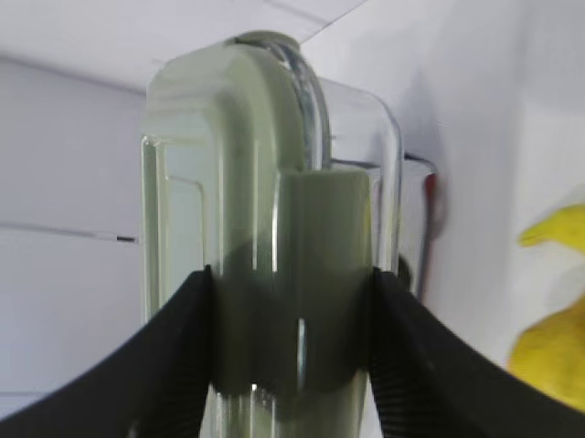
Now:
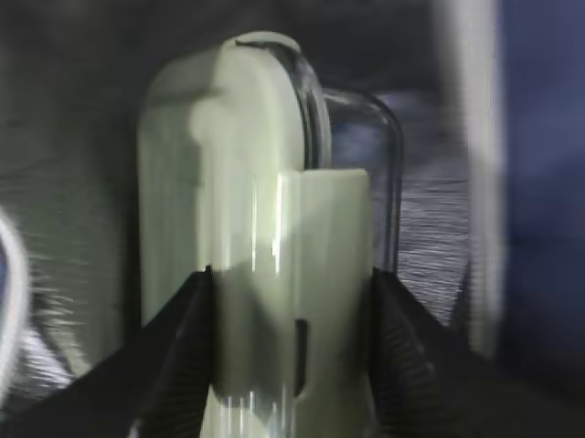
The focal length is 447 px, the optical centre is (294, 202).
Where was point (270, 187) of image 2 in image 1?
moved
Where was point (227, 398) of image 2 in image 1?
moved
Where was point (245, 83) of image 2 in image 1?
moved
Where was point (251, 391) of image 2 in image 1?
moved
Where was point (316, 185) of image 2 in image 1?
moved
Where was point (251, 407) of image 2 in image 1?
moved
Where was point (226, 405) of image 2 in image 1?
moved
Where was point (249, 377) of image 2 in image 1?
moved
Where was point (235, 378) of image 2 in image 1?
moved
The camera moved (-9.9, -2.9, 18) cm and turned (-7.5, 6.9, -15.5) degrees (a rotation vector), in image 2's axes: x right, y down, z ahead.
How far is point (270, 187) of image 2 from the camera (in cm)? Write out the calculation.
Same point in image 1: it moved, so can't triangulate
Estimated depth ≈ 9.0 cm
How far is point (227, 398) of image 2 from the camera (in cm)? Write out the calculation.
Same point in image 1: it moved, so can't triangulate
Estimated depth ≈ 10.4 cm
